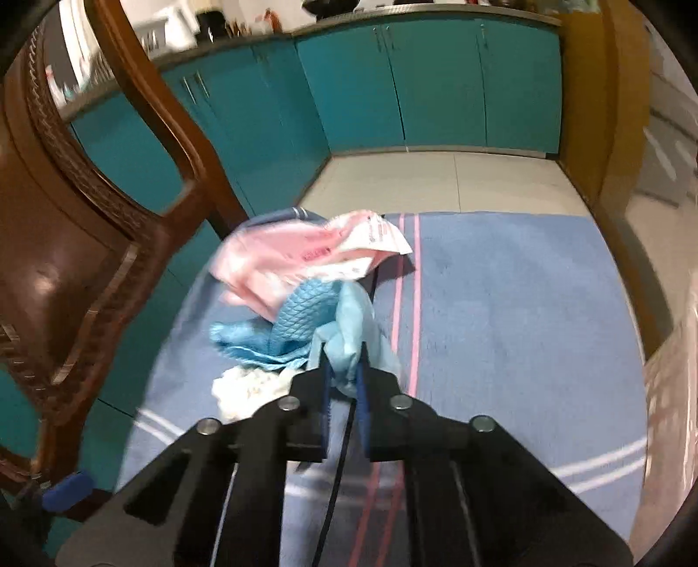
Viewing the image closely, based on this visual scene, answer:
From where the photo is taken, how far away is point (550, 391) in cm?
11.6

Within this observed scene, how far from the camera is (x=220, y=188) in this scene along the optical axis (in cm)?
26.1

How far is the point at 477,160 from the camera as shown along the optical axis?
3.596 ft

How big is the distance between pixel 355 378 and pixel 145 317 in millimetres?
629

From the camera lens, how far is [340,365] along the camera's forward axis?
0.109 meters

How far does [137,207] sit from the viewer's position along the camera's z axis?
175 millimetres

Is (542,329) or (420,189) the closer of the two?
(542,329)

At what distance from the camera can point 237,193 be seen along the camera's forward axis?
2.573ft

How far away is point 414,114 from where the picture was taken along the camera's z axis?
1.081 meters

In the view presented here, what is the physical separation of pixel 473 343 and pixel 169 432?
0.243 meters

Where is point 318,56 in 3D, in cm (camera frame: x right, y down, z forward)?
(-13.0, -108.3, 93.6)

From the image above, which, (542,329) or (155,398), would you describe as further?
(155,398)

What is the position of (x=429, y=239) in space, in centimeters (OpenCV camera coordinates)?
(7.3, -3.8, 22.3)

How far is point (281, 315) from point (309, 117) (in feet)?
4.246

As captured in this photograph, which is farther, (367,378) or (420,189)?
(420,189)

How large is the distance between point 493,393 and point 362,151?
4.691 feet

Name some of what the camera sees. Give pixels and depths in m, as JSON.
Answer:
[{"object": "light blue textured cloth-like wad", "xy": [301, 323], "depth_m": 0.137}, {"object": "pale tiled floor", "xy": [436, 183], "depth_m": 1.038}]

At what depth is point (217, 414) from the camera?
168 millimetres
